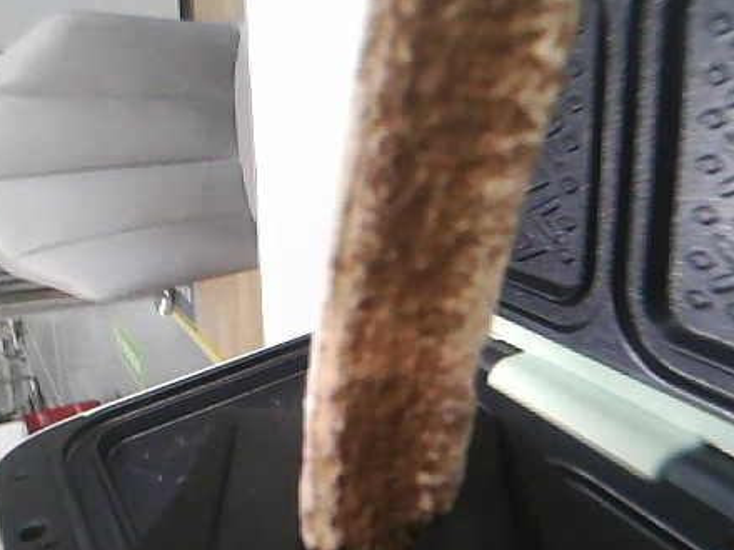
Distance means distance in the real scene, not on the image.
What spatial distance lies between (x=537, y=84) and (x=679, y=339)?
0.589 ft

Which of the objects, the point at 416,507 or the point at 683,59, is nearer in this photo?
the point at 416,507

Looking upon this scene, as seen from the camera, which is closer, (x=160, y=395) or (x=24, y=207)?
(x=160, y=395)

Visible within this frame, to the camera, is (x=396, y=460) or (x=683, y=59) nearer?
(x=396, y=460)

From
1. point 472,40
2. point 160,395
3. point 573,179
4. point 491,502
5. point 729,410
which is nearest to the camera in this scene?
point 472,40

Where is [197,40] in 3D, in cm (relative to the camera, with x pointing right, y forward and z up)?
(-29.0, 140.6, 40.1)

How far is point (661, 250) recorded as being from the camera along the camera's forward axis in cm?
23.6

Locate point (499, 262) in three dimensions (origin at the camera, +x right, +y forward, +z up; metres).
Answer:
(0.013, 0.080, 0.001)

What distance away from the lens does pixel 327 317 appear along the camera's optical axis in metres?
0.081

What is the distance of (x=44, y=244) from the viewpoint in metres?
1.391

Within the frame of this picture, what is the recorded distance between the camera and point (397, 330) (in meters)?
0.080

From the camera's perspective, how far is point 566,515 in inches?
3.45

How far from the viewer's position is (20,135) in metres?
1.399

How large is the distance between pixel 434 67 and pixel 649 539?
173 millimetres

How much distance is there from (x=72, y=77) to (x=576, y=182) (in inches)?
49.77

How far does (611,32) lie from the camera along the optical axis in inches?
9.51

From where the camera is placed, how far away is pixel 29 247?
1389 millimetres

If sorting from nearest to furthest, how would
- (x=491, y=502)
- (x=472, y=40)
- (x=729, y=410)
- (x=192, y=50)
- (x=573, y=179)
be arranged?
(x=472, y=40) → (x=491, y=502) → (x=729, y=410) → (x=573, y=179) → (x=192, y=50)

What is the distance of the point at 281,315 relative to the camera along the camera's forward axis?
0.665 metres

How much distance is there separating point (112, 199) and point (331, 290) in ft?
4.708

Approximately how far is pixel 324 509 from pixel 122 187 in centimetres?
144.0

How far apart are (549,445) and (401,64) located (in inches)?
7.61

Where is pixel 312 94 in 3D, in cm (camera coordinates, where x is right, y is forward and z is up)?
(-3.7, 56.0, 12.4)
